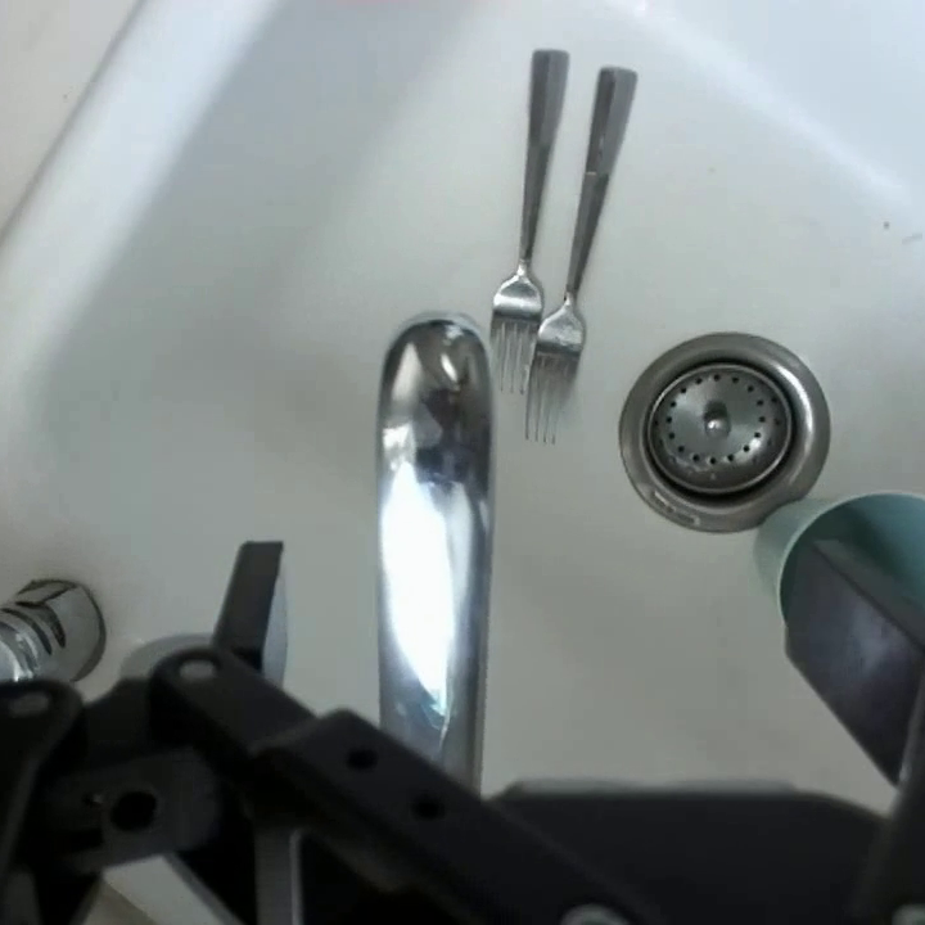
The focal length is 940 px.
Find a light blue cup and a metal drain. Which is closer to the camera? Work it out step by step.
Light blue cup: at (902, 528), depth: about 48.7 cm
Metal drain: at (725, 419), depth: about 55.1 cm
Comparison: 48.7 < 55.1
Closer to the camera: light blue cup
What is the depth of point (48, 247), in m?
0.391
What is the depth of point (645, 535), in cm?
56.3
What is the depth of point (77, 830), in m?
0.110
